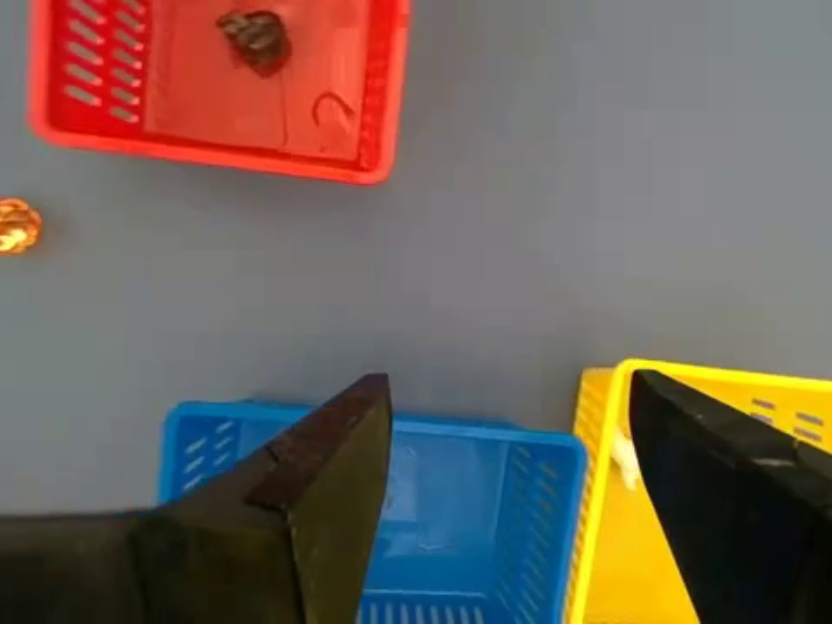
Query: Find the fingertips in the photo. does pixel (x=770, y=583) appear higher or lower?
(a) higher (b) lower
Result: (b)
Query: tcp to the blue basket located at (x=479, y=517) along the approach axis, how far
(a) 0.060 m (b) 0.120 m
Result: (b)
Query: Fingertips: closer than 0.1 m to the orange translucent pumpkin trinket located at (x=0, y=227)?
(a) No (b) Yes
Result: (a)
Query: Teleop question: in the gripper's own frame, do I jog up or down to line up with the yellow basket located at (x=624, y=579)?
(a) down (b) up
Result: (a)
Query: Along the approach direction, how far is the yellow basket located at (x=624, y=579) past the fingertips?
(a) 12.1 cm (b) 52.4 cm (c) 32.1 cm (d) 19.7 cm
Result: (a)
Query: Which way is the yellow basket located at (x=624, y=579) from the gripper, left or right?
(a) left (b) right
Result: (b)
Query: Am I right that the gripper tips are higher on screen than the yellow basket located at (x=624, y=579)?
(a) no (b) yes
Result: (b)
